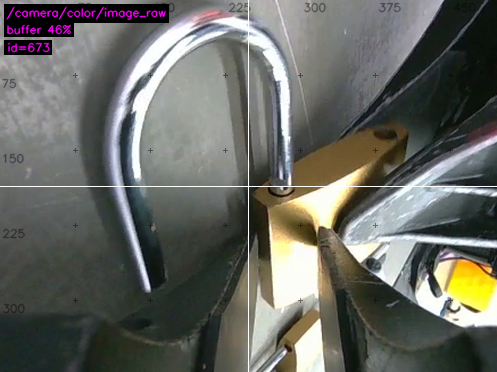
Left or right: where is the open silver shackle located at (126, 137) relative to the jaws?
Left.
